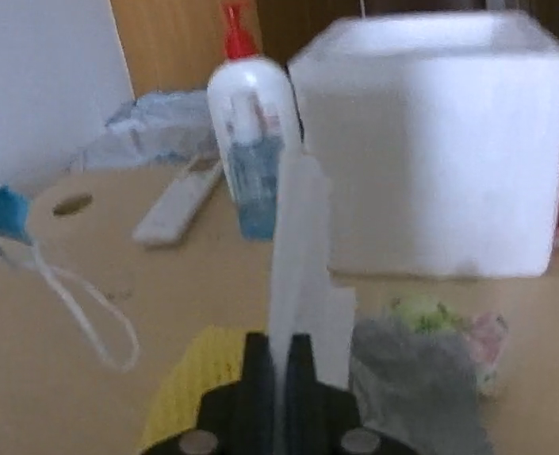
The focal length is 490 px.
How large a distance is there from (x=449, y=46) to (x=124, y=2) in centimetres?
164.3

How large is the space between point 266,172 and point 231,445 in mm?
341

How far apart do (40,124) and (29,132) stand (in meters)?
0.052

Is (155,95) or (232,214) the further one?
(155,95)

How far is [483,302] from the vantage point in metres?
0.310

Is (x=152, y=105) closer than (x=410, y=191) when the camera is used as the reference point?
No

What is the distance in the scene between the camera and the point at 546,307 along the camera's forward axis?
11.47 inches

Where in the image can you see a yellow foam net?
[196, 380]

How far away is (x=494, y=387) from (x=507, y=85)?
169mm

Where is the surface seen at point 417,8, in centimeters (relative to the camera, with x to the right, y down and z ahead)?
(113.0, -178.2, 358.1)

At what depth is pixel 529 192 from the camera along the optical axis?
11.14 inches

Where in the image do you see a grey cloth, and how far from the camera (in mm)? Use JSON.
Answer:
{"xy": [418, 388], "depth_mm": 242}

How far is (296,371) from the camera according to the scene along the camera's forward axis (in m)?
0.101

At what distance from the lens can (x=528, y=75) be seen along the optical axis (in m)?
0.244

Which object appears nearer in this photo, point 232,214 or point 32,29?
point 232,214

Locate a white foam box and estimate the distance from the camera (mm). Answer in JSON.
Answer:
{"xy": [442, 158], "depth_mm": 290}

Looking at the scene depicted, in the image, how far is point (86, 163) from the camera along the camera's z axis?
4.894ft

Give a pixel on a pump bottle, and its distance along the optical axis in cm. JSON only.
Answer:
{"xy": [247, 102], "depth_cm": 39.2}

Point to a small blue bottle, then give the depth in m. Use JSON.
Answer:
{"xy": [255, 190], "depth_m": 0.415}

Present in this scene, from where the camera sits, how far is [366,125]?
0.963ft

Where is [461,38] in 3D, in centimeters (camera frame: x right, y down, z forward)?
(16.2, -16.6, 38.7)

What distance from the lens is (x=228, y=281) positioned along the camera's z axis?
388 mm

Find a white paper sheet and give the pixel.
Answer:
[303,237]
